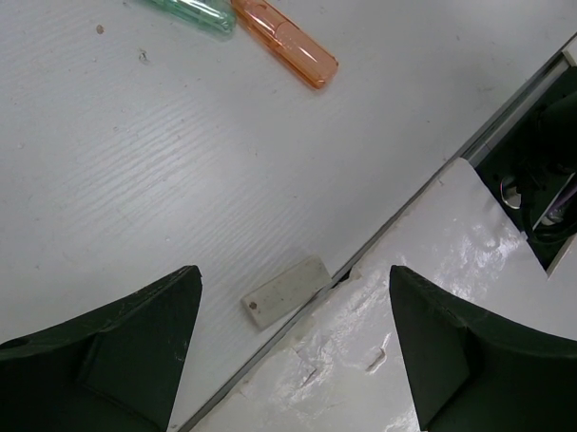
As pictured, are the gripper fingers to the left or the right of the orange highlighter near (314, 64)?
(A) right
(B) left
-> B
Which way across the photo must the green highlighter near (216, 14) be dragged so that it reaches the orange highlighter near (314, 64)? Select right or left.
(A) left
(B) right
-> B
